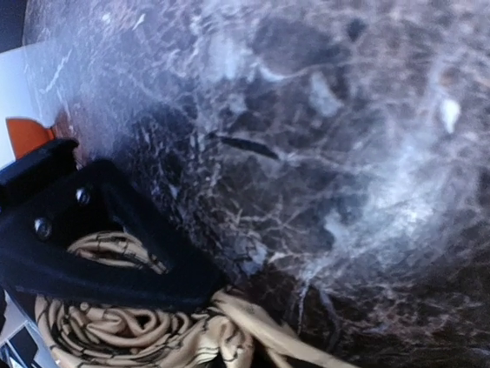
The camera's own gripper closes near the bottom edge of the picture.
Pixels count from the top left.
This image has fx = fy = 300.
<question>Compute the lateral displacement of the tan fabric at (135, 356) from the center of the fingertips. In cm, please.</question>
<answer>left: 3.1</answer>
